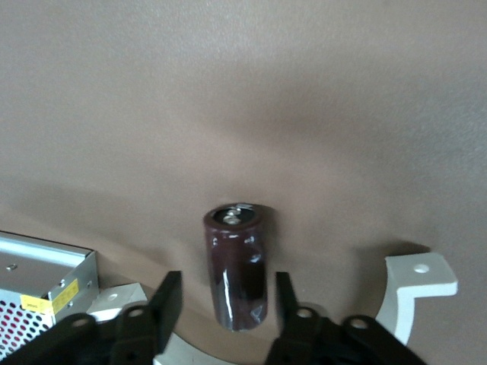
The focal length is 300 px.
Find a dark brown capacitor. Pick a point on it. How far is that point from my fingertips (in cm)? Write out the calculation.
Where the fingertips would meet: at (227, 297), depth ≈ 16.4 cm
Dark brown capacitor: at (237, 262), depth ≈ 13.7 cm
Ahead = object depth − fingertip depth = 13.7 − 16.4 = -2.7 cm
Right of the fingertips ≈ 0.6 cm
Down from the fingertips ≈ -2.7 cm
Distance = √(ahead² + right² + down²) = √((-2.7)² + 0.6² + (-2.7)²) = 3.9 cm
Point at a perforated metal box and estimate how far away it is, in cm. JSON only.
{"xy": [38, 277], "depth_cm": 16.7}
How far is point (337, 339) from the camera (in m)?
0.106
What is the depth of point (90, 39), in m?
0.139
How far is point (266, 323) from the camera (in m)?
0.187
